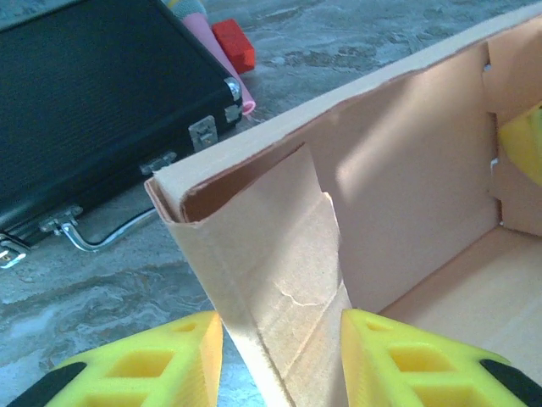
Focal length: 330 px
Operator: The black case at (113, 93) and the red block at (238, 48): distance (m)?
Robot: ~0.153 meters
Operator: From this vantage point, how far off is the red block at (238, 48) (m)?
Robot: ~0.379 meters
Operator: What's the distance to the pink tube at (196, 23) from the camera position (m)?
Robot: ~0.381 meters
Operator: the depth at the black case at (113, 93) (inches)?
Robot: ~11.7 inches
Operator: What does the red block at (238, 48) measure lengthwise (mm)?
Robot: ~66 millimeters
